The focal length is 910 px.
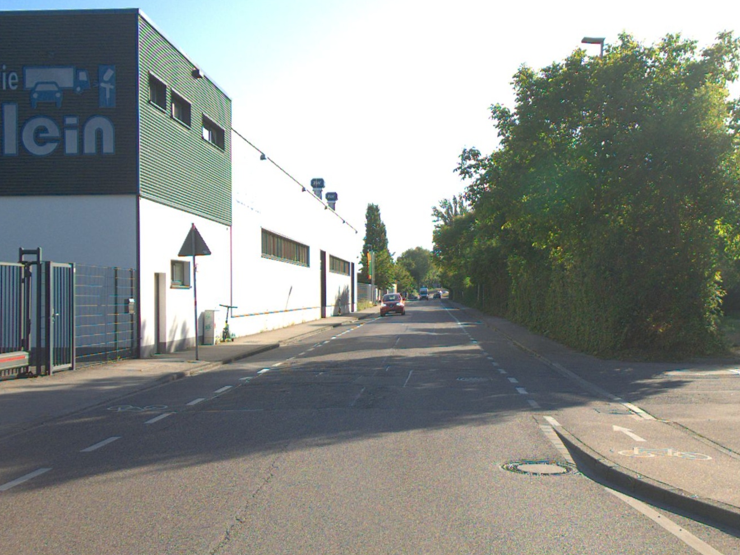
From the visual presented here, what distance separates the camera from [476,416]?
11984mm

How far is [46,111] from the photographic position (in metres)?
22.7

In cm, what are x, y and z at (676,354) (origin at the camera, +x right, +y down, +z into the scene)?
(737, 177, 2155)

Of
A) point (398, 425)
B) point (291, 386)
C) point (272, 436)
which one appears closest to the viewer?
point (272, 436)

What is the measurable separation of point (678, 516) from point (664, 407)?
7212mm

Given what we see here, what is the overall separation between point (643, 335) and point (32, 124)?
52.3 ft

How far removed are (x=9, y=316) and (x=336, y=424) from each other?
14.4 metres

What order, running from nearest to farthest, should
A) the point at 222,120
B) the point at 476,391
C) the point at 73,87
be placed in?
the point at 476,391
the point at 73,87
the point at 222,120

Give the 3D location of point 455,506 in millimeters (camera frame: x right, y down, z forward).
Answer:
(649, 1655, 6826)

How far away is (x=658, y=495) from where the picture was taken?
711 cm

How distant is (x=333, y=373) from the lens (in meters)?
18.5

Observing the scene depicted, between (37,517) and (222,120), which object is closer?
(37,517)

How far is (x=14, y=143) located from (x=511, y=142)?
42.6 feet

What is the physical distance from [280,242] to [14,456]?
34.3 metres

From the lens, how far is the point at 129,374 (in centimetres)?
1843

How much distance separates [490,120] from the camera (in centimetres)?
2660

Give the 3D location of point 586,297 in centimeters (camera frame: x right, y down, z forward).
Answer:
(613, 54, 2548)

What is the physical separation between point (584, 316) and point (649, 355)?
4.47 m

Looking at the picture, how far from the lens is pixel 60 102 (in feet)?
74.4

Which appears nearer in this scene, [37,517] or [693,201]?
[37,517]

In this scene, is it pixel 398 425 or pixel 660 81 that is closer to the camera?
pixel 398 425

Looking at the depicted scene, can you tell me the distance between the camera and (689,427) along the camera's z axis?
35.3ft

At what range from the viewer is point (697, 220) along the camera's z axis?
23785 mm
